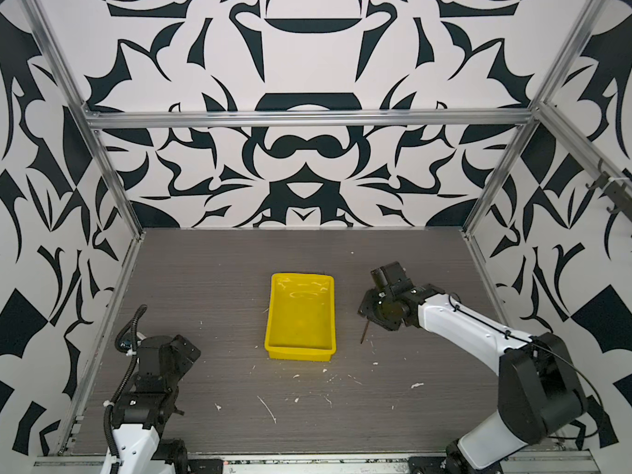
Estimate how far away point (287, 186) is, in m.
1.15
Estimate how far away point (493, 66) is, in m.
0.87
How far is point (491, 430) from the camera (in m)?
0.57
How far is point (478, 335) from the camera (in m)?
0.53
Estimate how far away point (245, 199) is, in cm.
118.9
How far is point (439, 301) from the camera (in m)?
0.62
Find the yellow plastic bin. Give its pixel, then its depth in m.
(300, 326), 0.992 m
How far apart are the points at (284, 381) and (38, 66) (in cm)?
94.3
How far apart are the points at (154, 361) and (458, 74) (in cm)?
96.5
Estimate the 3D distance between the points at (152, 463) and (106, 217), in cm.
76.7
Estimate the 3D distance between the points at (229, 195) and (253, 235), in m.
0.17
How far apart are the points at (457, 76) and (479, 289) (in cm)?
61.5
